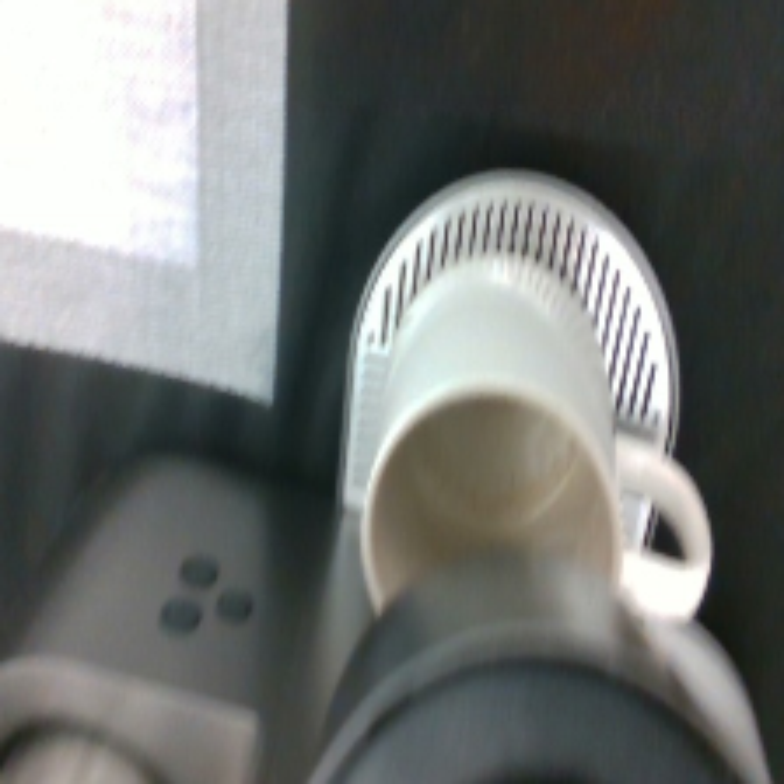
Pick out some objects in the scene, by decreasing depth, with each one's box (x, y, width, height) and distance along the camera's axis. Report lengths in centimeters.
- white cloth: [0, 0, 287, 402]; 40.5 cm
- white mug: [360, 259, 350, 361]; 39.8 cm

